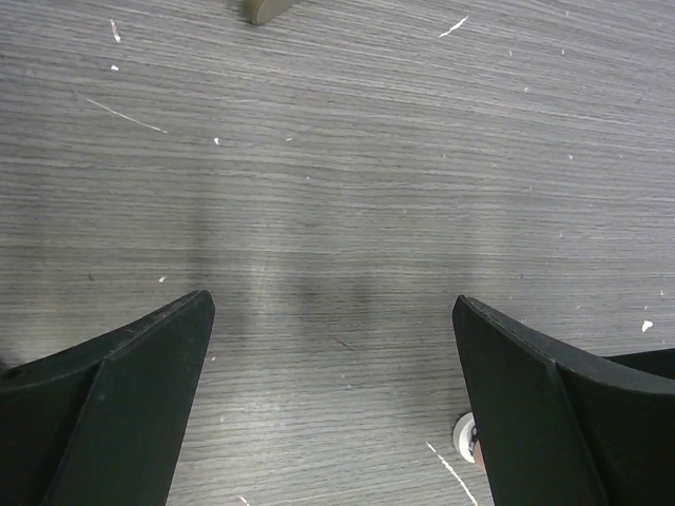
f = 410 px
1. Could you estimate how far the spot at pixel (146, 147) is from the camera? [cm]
19.5
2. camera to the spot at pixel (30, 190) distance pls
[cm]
18.0
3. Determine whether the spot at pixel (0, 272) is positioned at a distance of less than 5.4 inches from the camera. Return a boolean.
False
